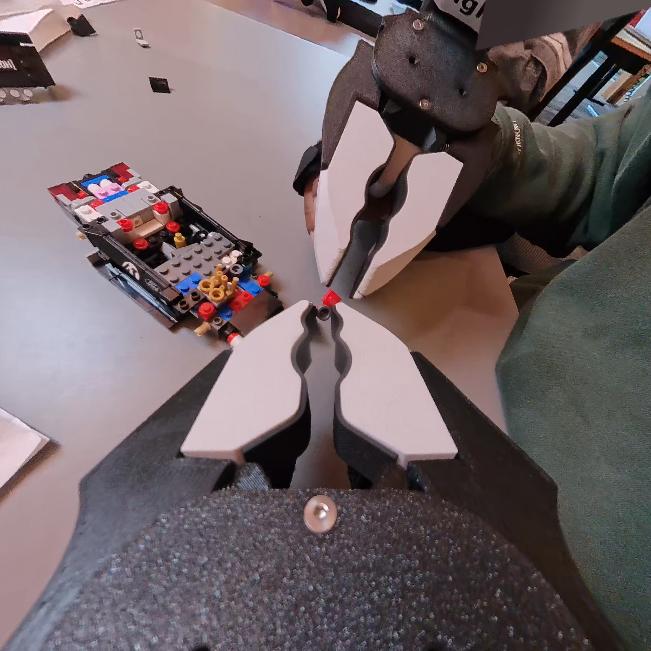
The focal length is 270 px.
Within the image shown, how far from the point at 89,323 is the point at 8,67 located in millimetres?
226

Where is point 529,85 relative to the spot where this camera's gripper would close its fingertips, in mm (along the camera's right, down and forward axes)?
(548, -633, 589)

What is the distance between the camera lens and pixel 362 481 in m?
0.153

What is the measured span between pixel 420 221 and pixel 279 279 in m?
0.106

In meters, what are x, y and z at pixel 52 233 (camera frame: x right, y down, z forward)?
(-0.174, -0.059, 0.174)

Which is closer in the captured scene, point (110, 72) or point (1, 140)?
point (1, 140)

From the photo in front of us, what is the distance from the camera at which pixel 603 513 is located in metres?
0.140

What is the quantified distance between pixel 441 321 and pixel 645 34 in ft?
14.306

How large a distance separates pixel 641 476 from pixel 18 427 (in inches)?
11.44

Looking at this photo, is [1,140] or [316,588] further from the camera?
[1,140]

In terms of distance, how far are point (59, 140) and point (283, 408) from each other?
11.33 inches

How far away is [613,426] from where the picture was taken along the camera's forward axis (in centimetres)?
14.9

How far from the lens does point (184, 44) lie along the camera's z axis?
32.6 centimetres

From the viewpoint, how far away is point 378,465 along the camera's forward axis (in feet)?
0.219

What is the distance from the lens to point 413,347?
0.208 meters

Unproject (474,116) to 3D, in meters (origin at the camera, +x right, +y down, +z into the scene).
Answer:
(0.079, -0.111, 0.145)

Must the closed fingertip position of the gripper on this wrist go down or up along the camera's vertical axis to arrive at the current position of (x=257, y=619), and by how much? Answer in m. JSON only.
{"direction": "down", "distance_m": 0.050}

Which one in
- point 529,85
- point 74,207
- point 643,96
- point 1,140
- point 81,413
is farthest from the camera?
point 529,85

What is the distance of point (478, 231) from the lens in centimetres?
28.6

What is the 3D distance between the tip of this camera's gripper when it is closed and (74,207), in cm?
16.3

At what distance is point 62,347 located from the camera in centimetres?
14.6

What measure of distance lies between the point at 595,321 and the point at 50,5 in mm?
530

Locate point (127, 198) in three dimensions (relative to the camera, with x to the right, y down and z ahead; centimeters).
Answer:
(-12.6, -8.1, 17.3)

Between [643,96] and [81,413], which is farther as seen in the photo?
[643,96]

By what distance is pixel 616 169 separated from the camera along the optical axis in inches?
10.39

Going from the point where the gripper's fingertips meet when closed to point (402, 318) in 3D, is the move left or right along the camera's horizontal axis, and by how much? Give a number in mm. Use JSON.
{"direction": "right", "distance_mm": 62}

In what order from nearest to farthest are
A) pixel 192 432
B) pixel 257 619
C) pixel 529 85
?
pixel 257 619 → pixel 192 432 → pixel 529 85
